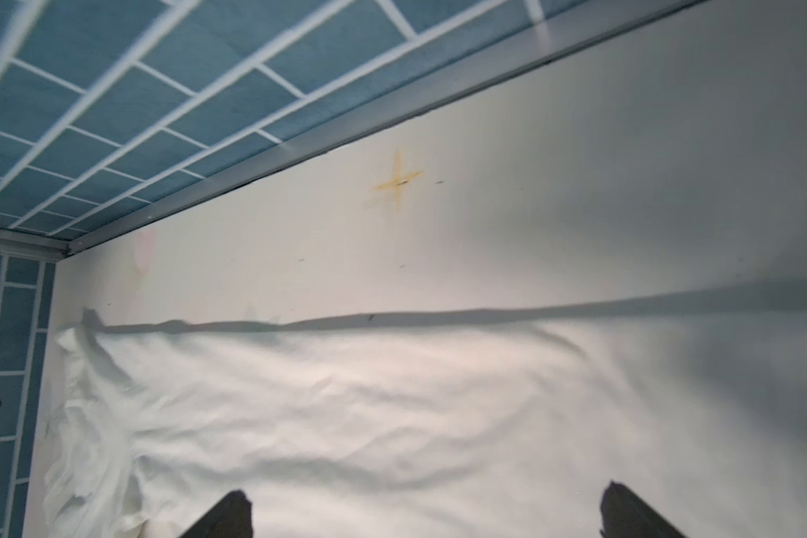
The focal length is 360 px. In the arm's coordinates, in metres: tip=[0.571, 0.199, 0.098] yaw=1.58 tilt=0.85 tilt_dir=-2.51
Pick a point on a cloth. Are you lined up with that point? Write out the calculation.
Cloth: pixel (424, 453)
Spot straight below the gripper: (514, 452)
Gap right in the picture ≈ -0.046 m
Gap up in the picture ≈ -0.006 m
Picture right, in the arm's axes = (cos(yaw), sin(yaw)) = (cos(1.58), sin(1.58)) = (-0.009, 1.000)
Picture up, in the arm's axes = (-sin(yaw), cos(yaw)) = (-1.000, -0.009)
Move = gap right × picture right + gap up × picture up = -0.046 × (-0.009, 1.000) + (-0.006) × (-1.000, -0.009) = (0.006, -0.046) m
Target = tip + move = (0.571, 0.199) + (0.006, -0.046) = (0.577, 0.153) m
Length of the move = √(0.006² + (-0.046)²) = 0.046 m
Lined up (within 0.02 m)? 0.046 ≥ 0.02, so no
